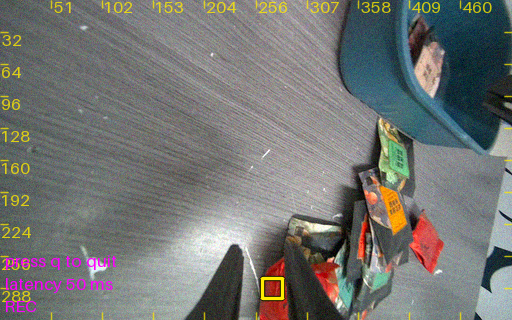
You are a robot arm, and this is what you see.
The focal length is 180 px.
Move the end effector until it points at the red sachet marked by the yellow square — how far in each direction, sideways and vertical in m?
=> right 0.011 / down 0.061
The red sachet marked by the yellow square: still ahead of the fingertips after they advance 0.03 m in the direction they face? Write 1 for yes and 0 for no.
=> 0
